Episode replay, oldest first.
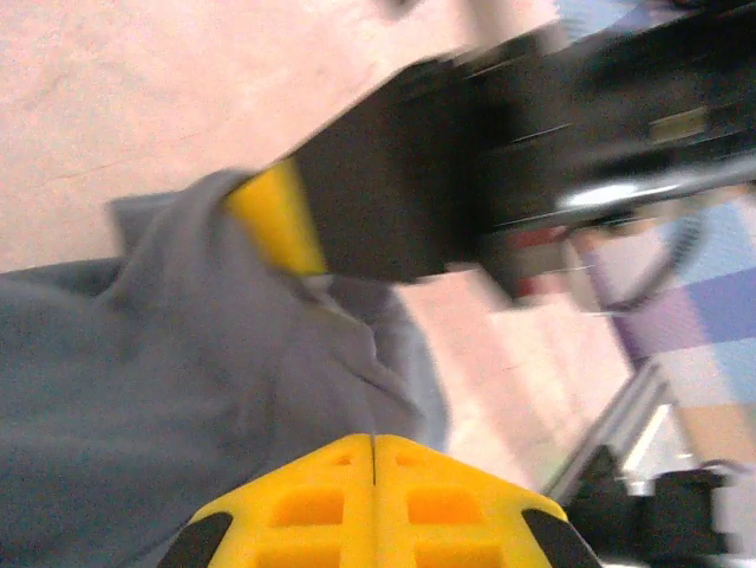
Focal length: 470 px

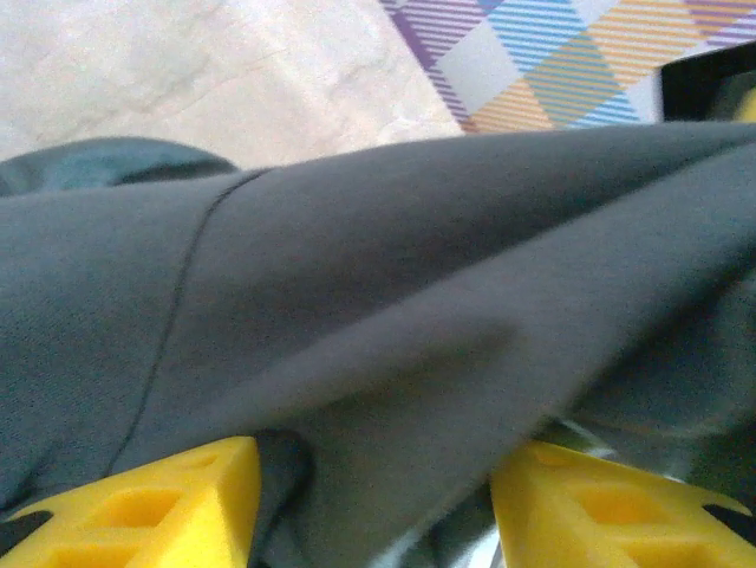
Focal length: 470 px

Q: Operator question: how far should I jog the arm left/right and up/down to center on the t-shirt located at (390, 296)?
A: right 3 mm / up 33 mm
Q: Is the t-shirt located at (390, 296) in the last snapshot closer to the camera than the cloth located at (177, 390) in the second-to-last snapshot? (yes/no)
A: yes
